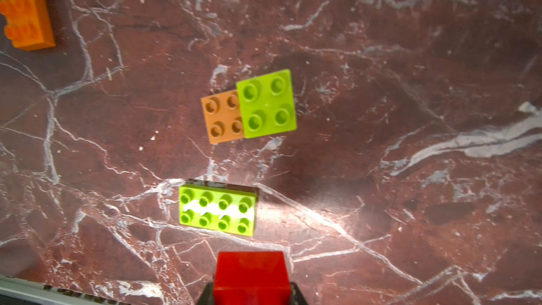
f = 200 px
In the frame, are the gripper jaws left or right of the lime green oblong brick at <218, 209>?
Right.
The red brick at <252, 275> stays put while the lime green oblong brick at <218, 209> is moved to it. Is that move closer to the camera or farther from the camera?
Closer.
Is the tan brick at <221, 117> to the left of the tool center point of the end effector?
Yes.
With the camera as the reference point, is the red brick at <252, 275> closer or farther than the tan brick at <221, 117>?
Closer.
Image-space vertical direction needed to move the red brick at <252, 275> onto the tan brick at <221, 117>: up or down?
Up.
